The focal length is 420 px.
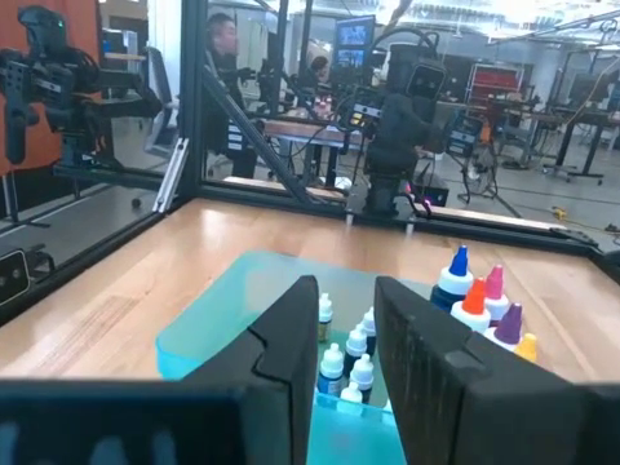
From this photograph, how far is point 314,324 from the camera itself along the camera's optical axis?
0.079 metres

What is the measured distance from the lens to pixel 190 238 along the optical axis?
0.611m

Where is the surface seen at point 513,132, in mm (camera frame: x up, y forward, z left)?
(933, 3889, -1893)

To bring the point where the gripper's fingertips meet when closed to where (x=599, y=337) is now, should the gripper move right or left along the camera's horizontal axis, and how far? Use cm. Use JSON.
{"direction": "right", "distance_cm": 33.0}

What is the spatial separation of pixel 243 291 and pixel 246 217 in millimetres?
321

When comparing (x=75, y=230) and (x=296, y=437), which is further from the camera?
(x=75, y=230)

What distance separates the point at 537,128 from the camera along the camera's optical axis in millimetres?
3869

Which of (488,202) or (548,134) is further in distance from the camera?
(548,134)

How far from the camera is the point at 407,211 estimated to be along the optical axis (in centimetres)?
77.3

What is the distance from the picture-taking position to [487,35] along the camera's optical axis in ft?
12.575

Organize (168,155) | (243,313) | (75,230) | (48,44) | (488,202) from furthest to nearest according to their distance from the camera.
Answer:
(488,202) → (75,230) → (168,155) → (48,44) → (243,313)

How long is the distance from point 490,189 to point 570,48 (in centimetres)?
161.8

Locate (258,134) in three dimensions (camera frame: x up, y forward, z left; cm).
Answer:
(17.2, 73.6, 9.0)

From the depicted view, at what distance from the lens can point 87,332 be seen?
37.7 cm

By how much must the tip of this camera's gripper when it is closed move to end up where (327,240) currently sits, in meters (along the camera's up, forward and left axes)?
(0.005, 0.562, -0.018)

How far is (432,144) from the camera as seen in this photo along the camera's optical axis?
1.771ft

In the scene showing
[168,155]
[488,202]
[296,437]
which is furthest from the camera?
[488,202]

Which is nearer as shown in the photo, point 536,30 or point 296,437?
point 296,437

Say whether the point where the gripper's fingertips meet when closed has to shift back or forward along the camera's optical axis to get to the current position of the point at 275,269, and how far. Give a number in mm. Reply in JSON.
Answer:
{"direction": "forward", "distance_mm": 298}

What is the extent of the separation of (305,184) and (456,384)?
0.741m

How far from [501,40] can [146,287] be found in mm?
4282

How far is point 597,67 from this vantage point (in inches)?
145.27

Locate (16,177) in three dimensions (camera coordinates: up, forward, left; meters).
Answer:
(0.293, 2.191, 1.566)

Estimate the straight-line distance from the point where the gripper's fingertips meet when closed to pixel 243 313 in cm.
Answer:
32.7

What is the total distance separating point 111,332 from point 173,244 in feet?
0.704

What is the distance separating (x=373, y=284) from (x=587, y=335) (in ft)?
0.929

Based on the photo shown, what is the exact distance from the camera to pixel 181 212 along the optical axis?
713mm
